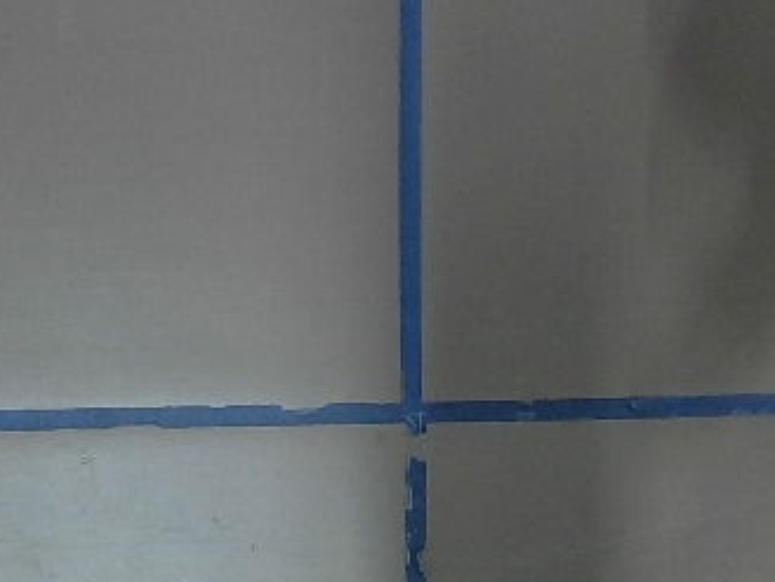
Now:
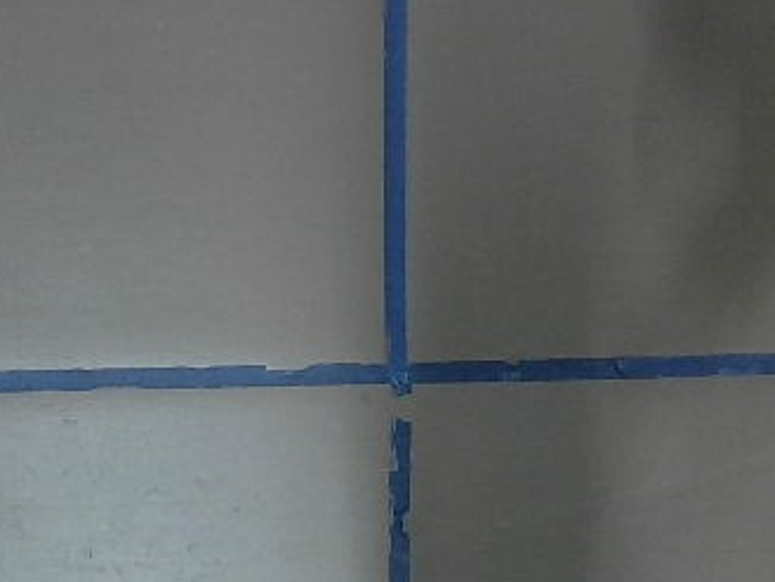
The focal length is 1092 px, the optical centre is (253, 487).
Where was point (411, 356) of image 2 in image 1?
[425, 396]
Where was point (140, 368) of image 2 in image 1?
[157, 407]
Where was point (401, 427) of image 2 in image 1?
[416, 466]
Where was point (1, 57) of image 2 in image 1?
[22, 102]
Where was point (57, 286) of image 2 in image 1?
[76, 326]
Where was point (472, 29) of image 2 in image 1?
[486, 75]
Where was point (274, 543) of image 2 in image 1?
[290, 581]
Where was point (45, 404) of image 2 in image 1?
[63, 442]
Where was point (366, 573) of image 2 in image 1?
out of view
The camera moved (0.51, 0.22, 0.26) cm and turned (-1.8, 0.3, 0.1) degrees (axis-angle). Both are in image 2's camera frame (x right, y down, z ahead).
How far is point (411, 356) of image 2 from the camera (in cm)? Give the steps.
In image 1: (425, 396)
Lens distortion: small
Without the rotation = (425, 396) rotated by (1.8, -0.3, -0.1) degrees = (419, 361)
Shift in x = 419 − 411 = 8 px, too small to triangulate
Depth by eye ≈ 51.4 cm
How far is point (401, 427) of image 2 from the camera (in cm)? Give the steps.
In image 1: (416, 466)
Lens distortion: small
Without the rotation = (416, 466) rotated by (1.8, -0.3, -0.1) degrees = (410, 431)
Shift in x = 410 − 401 = 9 px, too small to triangulate
Depth by eye ≈ 52.0 cm
